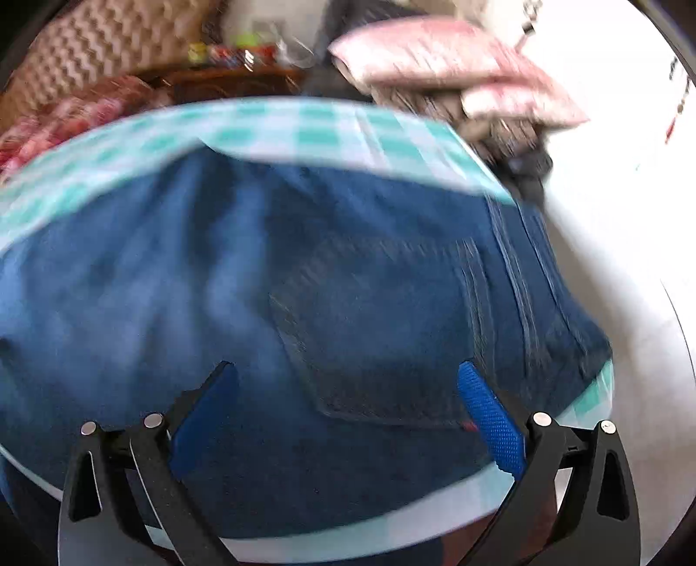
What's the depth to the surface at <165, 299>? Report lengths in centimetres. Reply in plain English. The estimated depth of the surface at <165, 299> from the camera is 14.2 cm.
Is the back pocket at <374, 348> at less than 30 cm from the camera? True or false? true
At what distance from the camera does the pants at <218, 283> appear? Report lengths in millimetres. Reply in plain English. Relative to the camera, the pants at <218, 283> sits at a depth of 153 mm.
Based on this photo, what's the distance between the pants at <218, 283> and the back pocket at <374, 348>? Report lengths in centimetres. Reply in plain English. The back pocket at <374, 348> lies at a distance from the pants at <218, 283> of about 10.3 cm.
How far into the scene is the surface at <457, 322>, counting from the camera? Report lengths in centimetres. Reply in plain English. The surface at <457, 322> has a depth from the camera of 16.2 cm.
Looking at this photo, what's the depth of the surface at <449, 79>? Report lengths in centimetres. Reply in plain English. The surface at <449, 79> is at a depth of 51.6 cm.
